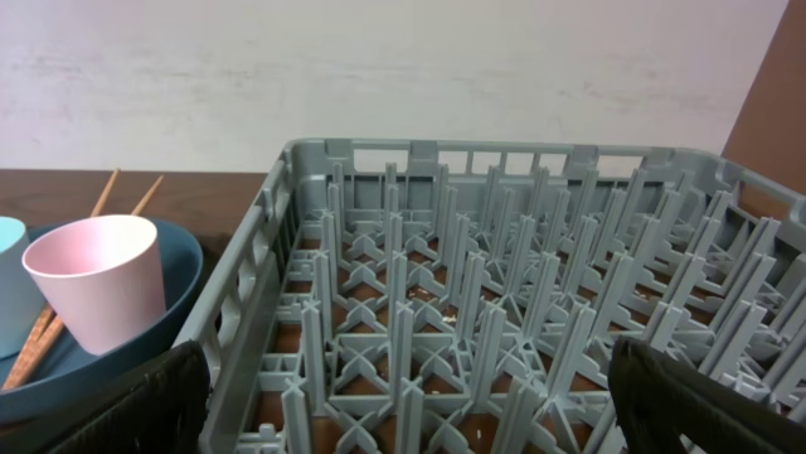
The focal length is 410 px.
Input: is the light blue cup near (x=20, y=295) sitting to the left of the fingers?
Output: Yes.
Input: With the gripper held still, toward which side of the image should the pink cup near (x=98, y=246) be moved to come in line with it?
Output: Right.
